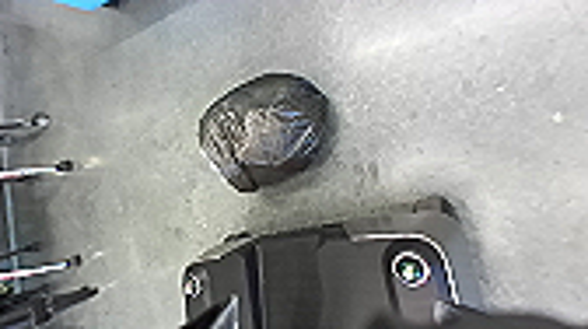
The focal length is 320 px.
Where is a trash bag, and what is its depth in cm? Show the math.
Pixel: (264, 124)
Endpoints: (214, 162), (322, 97)
Size in the image = sqrt((322 - 214)^2 + (162 - 97)^2) = 126 px
True size ≈ 31.4 cm
Distance from the camera = focal length * true size / size in the image = 320 * 31.4 / 126 = 79.7 cm
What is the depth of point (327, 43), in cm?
87.2
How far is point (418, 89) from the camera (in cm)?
76.0
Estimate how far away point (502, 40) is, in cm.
67.3
